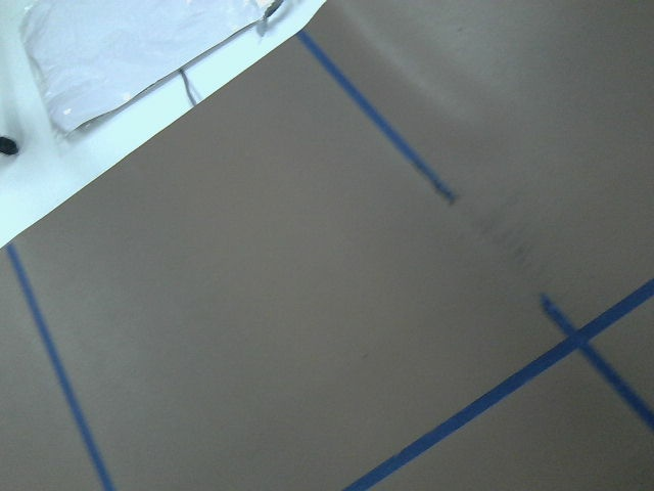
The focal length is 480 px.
How much distance separates the camera from pixel column 532, row 460? Use a full sentence.
Answer: The camera is separated from pixel column 532, row 460 by 34.9 cm.
How much further away from here is pixel column 123, row 368 than pixel column 601, row 323? Use a full sentence.
Answer: Depth-wise, pixel column 123, row 368 exceeds pixel column 601, row 323 by 8.8 cm.
Pixel column 345, row 338 is how far from the camera? Use a full sentence.
Answer: Relative to the camera, pixel column 345, row 338 sits at a depth of 40.7 cm.
Report the depth value at pixel column 545, row 202. Use a full sentence.
Answer: Along the camera's viewing axis, pixel column 545, row 202 is 39.9 cm out.
Could you estimate how far pixel column 503, row 157 is from the camera? Use a full sentence.
Answer: The estimated depth of pixel column 503, row 157 from the camera is 41.8 cm.
How far does pixel column 601, row 323 sit from pixel column 532, row 460? Use a full sentence.
Answer: The actual distance between pixel column 532, row 460 and pixel column 601, row 323 is close to 11.5 cm.
In three-dimensional space, how far apart are pixel column 503, row 157 and pixel column 345, row 338? Use a full sentence.
Answer: Measured in 3D, the distance from pixel column 503, row 157 to pixel column 345, row 338 is 21.0 cm.
Estimate how far pixel column 567, row 326 lies from pixel column 123, row 368 in the physical scene. Use a full sentence.
Answer: The actual distance between pixel column 123, row 368 and pixel column 567, row 326 is close to 39.2 cm.
